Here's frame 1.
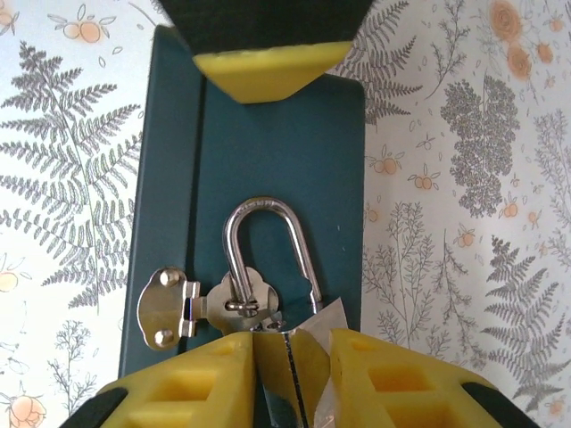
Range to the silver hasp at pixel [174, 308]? The camera depth at the silver hasp at pixel [174, 308] is 0.098 meters.
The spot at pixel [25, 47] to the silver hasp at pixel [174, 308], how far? Straight-line distance, the spot at pixel [25, 47] to the silver hasp at pixel [174, 308]: 0.203 meters.
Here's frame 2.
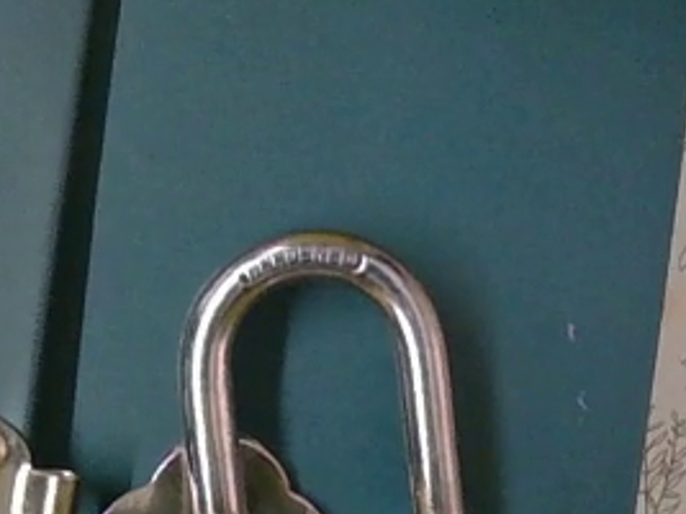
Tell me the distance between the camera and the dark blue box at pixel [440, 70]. The dark blue box at pixel [440, 70] appears at a camera distance of 0.104 meters.
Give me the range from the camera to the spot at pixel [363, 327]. The distance between the lens and the spot at pixel [363, 327] is 0.102 meters.
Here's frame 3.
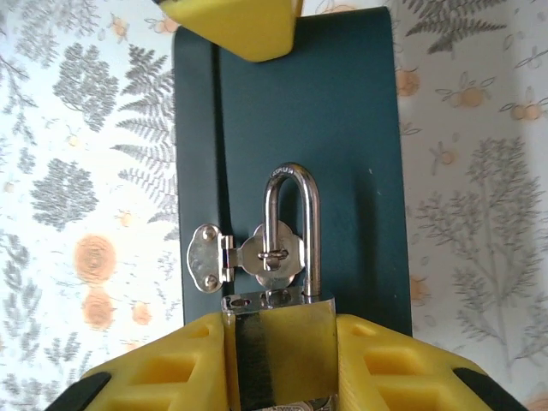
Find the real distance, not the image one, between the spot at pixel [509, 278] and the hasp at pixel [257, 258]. Between the spot at pixel [509, 278] and the hasp at pixel [257, 258], the distance is 0.191 meters.
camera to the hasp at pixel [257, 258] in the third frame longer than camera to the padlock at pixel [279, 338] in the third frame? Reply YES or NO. YES.
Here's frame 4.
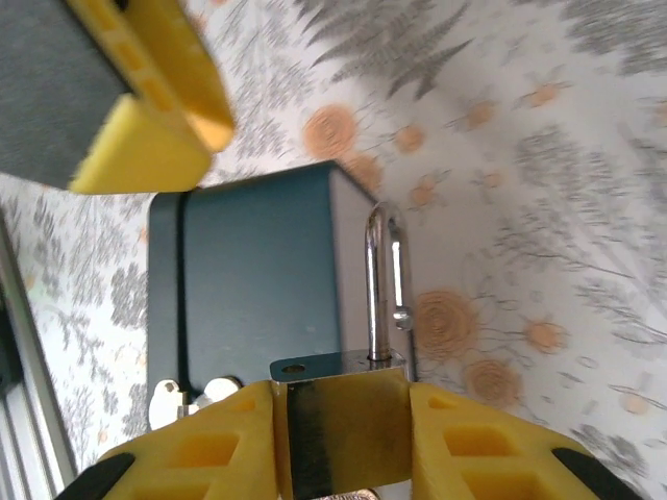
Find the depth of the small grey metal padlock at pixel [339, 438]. By my estimate, the small grey metal padlock at pixel [339, 438] is 0.080 meters from the camera.
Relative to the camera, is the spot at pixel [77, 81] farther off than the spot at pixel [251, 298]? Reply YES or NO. NO.
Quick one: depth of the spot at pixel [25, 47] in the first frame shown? By my estimate, the spot at pixel [25, 47] in the first frame shown is 0.202 meters from the camera.
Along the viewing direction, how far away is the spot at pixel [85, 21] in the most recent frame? In camera coordinates, the spot at pixel [85, 21] in the most recent frame has a depth of 0.097 meters.
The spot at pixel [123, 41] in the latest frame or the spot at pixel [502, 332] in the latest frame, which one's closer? The nearer to the camera, of the spot at pixel [502, 332] in the latest frame and the spot at pixel [123, 41] in the latest frame, is the spot at pixel [123, 41] in the latest frame.
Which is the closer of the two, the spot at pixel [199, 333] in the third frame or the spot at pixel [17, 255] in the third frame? The spot at pixel [199, 333] in the third frame and the spot at pixel [17, 255] in the third frame differ in depth, and the closer of them is the spot at pixel [199, 333] in the third frame.
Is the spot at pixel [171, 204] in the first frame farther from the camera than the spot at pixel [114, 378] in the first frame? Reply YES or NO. NO.
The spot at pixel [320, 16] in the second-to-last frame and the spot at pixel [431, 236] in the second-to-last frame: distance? The Euclidean distance from the spot at pixel [320, 16] in the second-to-last frame to the spot at pixel [431, 236] in the second-to-last frame measures 0.163 meters.
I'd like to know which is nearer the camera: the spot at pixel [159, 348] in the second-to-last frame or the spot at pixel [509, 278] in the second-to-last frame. The nearer to the camera, of the spot at pixel [159, 348] in the second-to-last frame and the spot at pixel [509, 278] in the second-to-last frame, is the spot at pixel [159, 348] in the second-to-last frame.
